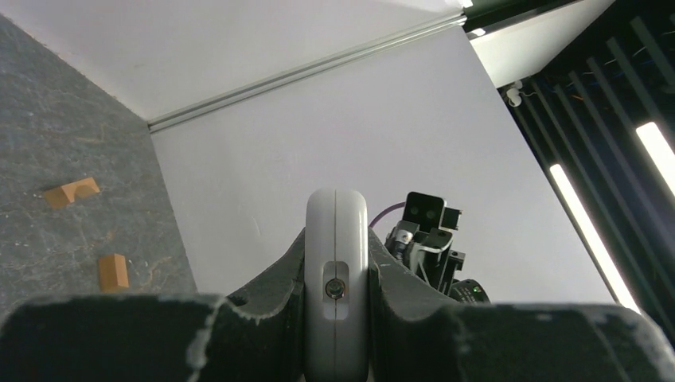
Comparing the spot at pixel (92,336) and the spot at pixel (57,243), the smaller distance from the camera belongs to the spot at pixel (92,336).
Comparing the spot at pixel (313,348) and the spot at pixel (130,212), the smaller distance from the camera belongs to the spot at pixel (313,348).
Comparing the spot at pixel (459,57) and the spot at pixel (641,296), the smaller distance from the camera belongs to the spot at pixel (459,57).
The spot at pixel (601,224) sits 224 cm from the camera.
